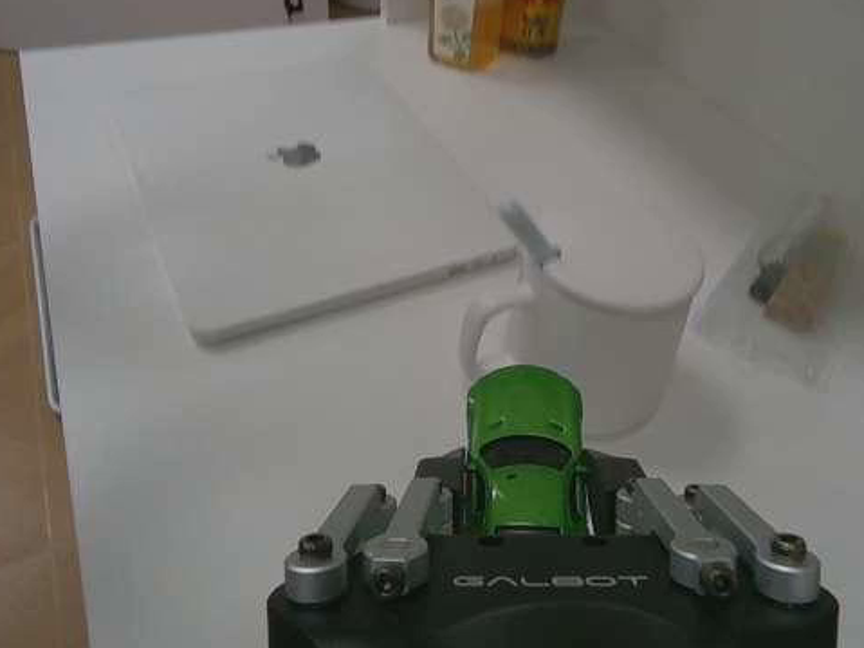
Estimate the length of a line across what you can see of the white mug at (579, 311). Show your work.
Actual span ≈ 8.8 cm
Edges: (517, 282), (675, 355)
Apparent span = √((675 - 517)² + (355 - 282)²) = 174 px
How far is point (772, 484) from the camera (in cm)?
36.9
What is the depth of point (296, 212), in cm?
47.9
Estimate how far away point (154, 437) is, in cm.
35.2
